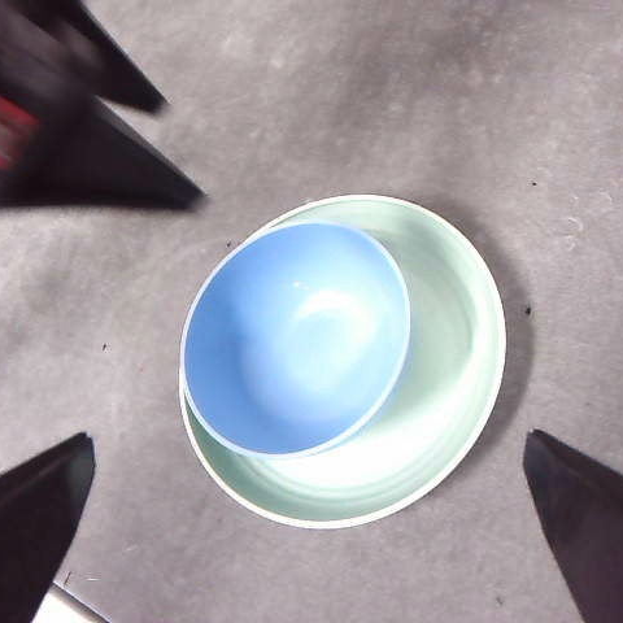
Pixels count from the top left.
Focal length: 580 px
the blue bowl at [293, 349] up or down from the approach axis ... down
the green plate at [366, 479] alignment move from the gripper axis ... 3.1 centimeters right and 13.3 centimeters down
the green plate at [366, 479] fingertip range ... 21.4 centimeters
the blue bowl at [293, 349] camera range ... 37.0 centimeters
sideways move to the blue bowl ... 1.0 centimeters left
